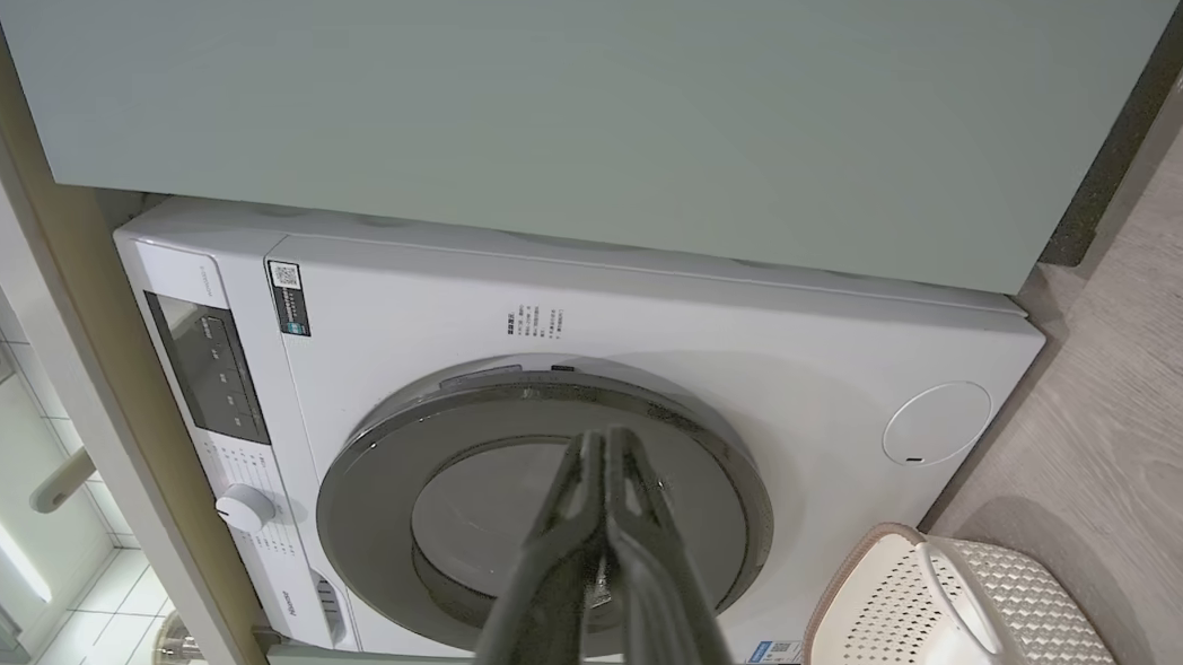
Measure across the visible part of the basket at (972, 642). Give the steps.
Actual size ≈ 29.7 cm
Edges: (805, 642), (1101, 642)
Size in pixels = 1101 − 805 = 296 px
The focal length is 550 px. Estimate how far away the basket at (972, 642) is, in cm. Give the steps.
Distance from the camera = focal length × actual size / size in pixels = 550 × 29.7 / 296 = 55.2 cm
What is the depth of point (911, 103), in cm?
38.4
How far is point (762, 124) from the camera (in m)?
0.388
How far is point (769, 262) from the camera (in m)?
0.449
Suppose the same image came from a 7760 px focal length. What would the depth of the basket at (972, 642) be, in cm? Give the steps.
Distance from the camera = focal length × actual size / size in pixels = 7760 × 29.7 / 296 = 778.6 cm
